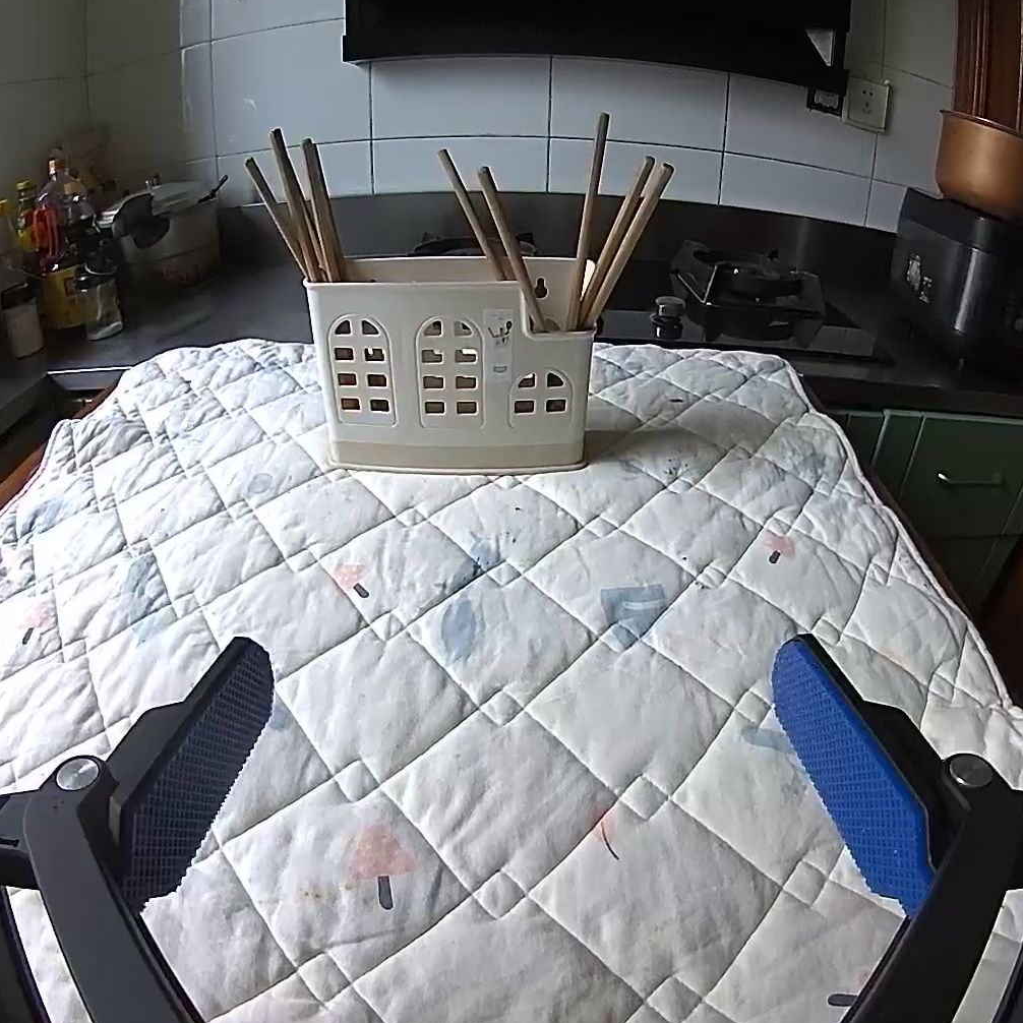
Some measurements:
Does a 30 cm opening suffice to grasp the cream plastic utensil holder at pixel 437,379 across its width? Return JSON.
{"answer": true}
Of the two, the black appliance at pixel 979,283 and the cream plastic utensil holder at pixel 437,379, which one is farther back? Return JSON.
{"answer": "black appliance"}
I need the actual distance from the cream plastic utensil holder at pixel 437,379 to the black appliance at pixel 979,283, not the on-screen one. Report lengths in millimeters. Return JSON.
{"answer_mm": 803}
